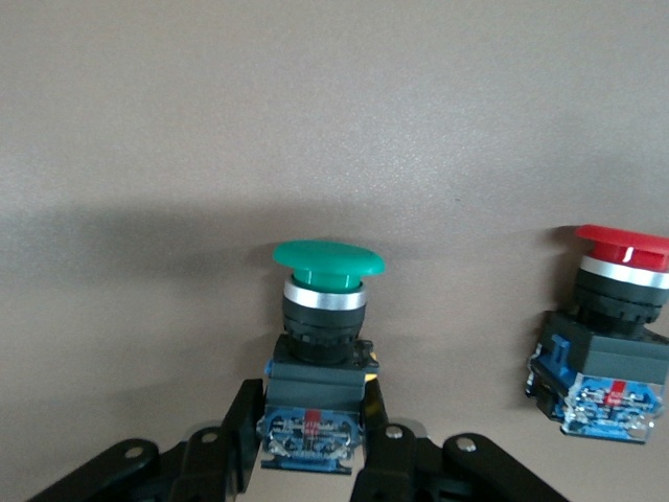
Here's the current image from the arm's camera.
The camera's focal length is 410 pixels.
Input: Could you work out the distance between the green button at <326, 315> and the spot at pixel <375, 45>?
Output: 99 mm
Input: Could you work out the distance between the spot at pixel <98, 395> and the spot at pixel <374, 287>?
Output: 117 mm
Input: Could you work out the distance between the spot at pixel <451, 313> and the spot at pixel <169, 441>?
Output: 125 mm
